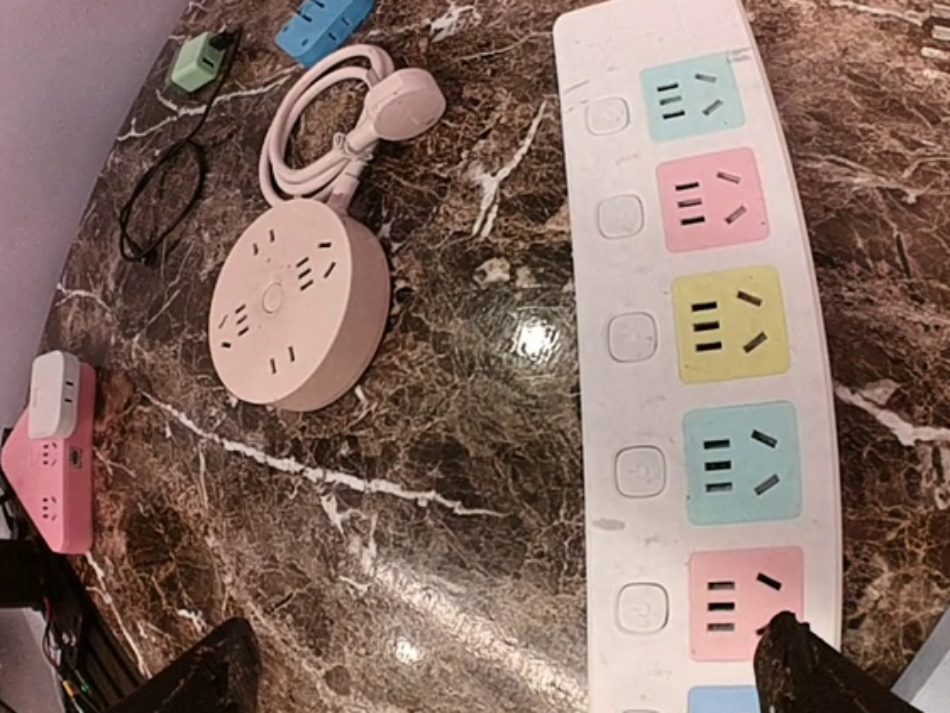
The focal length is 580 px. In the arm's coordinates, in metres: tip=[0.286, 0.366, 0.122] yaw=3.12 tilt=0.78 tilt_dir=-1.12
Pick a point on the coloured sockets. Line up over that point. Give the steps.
Coloured sockets: pixel (729, 319)
Going straight down, the gripper lands at: (617, 589)
Offset right in the picture ≈ 0.037 m
Offset up in the picture ≈ 0.079 m
Picture right, in the arm's axes = (cos(yaw), sin(yaw)) = (cos(3.12), sin(3.12)) = (-1.000, 0.022)
Picture up, in the arm's axes = (-sin(yaw), cos(yaw)) = (-0.022, -1.000)
Move = offset right · picture right + offset up · picture up = 0.037 · (-1.000, 0.022) + 0.079 · (-0.022, -1.000) = (-0.039, -0.078) m
Goal = tip + move = (0.286, 0.366) + (-0.039, -0.078) = (0.247, 0.288) m
Distance to move = √((-0.039)² + (-0.078)²) = 0.087 m
Lined up already (within 0.02 m)? 0.087 ≥ 0.02, so no
